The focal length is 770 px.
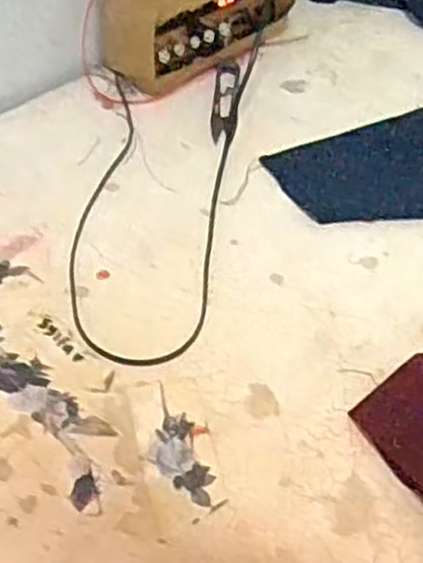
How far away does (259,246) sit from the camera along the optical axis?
1.911 feet

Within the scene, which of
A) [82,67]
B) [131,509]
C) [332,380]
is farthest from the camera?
[82,67]

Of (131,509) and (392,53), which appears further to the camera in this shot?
(392,53)

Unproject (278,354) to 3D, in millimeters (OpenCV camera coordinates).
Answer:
(45, 49, 516)

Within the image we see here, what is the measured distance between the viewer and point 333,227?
0.600 m

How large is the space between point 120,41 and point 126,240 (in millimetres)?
222

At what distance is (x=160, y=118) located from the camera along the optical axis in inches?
26.78

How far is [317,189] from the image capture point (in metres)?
0.626

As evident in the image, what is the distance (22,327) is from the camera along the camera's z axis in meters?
0.529

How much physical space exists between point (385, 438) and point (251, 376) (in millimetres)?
96

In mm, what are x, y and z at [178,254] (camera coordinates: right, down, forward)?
(-24, -20, 578)

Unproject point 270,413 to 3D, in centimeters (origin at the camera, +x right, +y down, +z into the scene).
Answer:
(3.8, 8.4, 48.6)

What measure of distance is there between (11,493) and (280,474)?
0.517ft

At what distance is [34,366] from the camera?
0.509m

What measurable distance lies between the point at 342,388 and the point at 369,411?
0.028 metres

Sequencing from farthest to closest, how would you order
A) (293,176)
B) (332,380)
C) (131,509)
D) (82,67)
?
(82,67) → (293,176) → (332,380) → (131,509)

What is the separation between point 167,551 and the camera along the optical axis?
423 millimetres

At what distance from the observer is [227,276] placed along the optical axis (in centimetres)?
56.3

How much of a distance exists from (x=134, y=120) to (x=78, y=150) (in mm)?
60

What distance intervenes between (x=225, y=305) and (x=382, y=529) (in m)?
0.190

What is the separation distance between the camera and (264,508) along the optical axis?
17.39 inches

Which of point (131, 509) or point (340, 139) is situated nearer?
point (131, 509)
